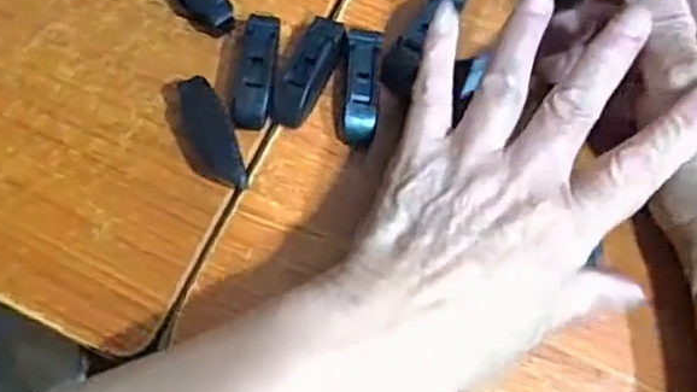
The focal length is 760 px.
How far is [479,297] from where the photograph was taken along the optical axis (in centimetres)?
27.8

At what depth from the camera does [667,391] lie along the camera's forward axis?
33.3 cm

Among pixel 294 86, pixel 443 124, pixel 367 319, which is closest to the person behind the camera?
pixel 367 319

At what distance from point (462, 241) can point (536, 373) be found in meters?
0.081

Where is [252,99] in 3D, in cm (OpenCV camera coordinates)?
(-4.4, -4.4, 33.7)

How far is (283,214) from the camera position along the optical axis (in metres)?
0.337

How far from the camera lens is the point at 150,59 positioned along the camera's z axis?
357 mm

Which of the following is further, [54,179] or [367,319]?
[54,179]

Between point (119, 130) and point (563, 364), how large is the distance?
0.220 metres

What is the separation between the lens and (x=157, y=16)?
1.198ft

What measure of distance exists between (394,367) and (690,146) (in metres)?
0.137

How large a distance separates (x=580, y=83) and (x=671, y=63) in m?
0.036

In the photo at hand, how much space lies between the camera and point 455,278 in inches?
10.93

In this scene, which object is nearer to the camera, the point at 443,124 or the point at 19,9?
the point at 443,124

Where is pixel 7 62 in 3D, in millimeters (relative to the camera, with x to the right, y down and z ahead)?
(-165, -65, 350)

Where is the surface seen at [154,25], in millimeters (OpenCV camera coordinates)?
(-96, -85, 363)

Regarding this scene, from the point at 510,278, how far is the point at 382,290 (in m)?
0.047

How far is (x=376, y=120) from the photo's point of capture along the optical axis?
34.5cm

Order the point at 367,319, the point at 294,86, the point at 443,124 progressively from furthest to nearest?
the point at 294,86 → the point at 443,124 → the point at 367,319

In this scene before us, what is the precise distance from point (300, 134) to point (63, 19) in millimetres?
132

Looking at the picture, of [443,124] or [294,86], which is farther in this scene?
[294,86]

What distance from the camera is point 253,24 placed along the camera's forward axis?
0.348 meters

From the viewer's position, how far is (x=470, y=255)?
0.280 meters
